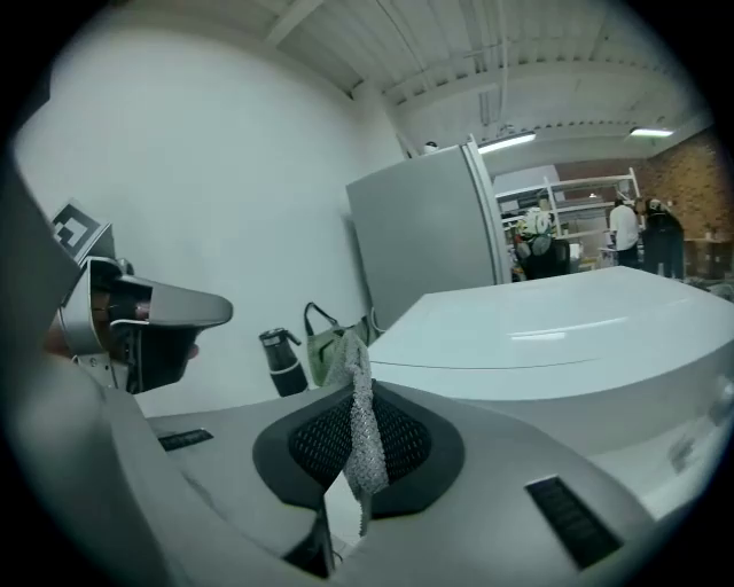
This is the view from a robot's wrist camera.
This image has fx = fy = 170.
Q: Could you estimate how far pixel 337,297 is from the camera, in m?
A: About 0.810 m from the camera.
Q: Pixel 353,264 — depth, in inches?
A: The camera is 37.0 in from pixel 353,264.
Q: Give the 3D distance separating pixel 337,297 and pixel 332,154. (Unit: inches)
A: Straight line: 34.8 in.
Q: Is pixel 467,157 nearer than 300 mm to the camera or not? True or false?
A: false
